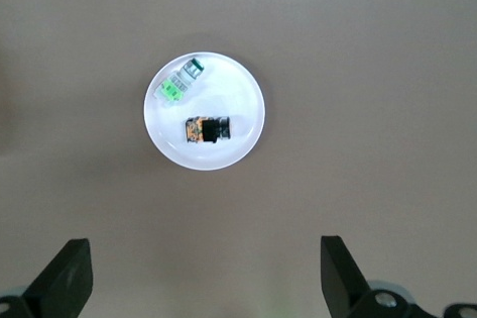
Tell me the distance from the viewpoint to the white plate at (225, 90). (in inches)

The camera is 24in from the white plate at (225, 90).

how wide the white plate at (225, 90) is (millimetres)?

Just about 184mm.

